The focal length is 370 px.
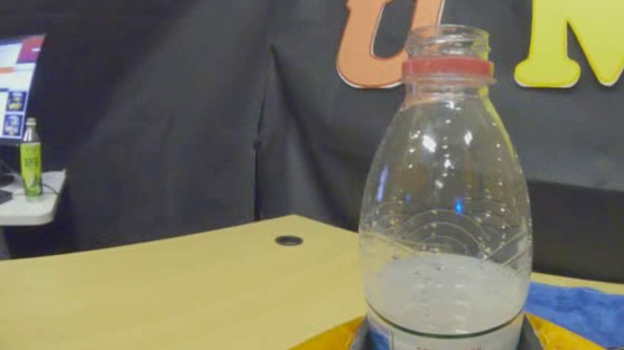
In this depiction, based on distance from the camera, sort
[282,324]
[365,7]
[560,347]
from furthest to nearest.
[365,7] > [282,324] > [560,347]

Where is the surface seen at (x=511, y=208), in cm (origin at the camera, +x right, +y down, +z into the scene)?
(6.1, 1.2, 10.1)

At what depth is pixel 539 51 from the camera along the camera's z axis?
1.687 feet

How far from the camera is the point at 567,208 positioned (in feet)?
1.579

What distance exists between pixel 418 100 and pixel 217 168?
3.161 feet

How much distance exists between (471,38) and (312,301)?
418 millimetres

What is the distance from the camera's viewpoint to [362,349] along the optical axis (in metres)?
0.122

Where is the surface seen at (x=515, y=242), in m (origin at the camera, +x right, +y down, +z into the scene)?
(0.063, 0.024, 0.101)

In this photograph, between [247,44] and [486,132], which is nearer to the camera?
[486,132]

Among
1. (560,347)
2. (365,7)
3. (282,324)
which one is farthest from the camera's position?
(365,7)

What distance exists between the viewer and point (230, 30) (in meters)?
1.018

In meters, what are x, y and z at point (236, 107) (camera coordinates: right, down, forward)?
(-0.227, -0.216, 1.046)

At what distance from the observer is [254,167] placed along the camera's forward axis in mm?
1067

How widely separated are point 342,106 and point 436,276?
762 mm

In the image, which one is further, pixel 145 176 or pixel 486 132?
pixel 145 176

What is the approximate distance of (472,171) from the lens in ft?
0.334

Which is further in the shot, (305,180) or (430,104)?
(305,180)

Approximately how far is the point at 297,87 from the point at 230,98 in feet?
0.718

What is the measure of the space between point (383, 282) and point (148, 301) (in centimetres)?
43.7

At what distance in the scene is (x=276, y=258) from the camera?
0.613 meters

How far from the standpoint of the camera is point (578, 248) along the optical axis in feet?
1.551

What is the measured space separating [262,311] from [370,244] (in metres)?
0.351

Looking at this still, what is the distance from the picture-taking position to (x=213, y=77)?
1009 millimetres
